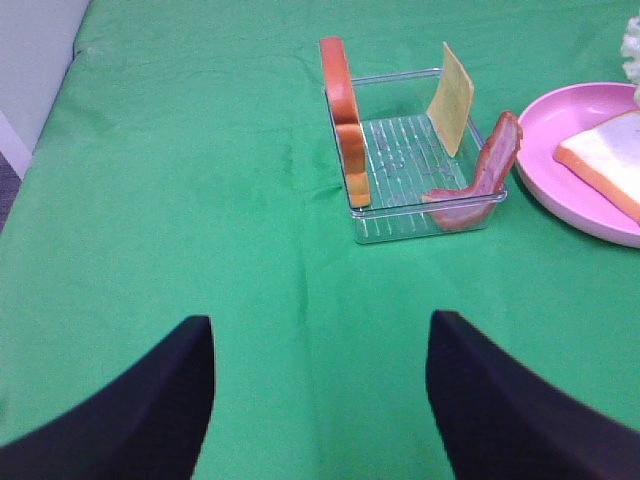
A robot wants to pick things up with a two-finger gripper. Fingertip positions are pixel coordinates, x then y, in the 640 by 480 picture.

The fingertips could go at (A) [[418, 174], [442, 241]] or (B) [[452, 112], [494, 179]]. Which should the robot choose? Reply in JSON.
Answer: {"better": "A", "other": "misses"}

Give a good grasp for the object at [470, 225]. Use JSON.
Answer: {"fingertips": [[418, 139], [527, 148]]}

